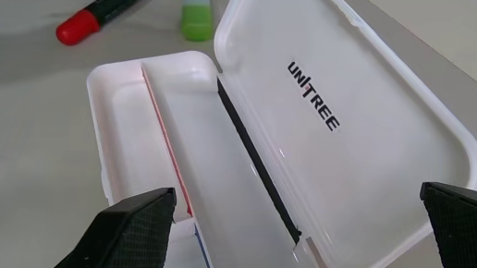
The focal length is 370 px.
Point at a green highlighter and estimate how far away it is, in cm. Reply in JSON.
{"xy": [197, 17], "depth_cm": 31.5}
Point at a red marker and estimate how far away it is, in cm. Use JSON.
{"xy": [104, 8], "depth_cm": 30.8}
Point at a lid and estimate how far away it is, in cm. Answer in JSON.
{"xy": [348, 132], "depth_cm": 17.0}
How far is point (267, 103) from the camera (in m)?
0.220
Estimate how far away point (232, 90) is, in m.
0.248
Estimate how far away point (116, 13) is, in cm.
31.9
